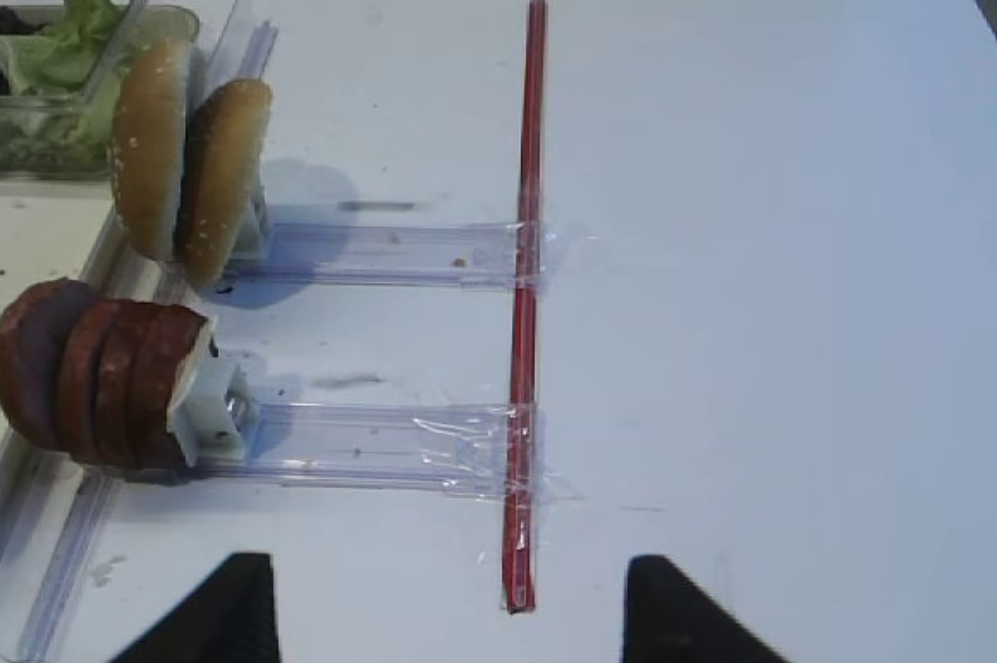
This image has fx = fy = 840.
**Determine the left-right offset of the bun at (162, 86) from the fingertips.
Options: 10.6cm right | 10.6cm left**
10.6cm left

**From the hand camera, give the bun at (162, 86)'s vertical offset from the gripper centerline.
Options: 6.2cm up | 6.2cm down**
6.2cm up

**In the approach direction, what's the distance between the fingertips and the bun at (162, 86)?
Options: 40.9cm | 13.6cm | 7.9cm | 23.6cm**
23.6cm

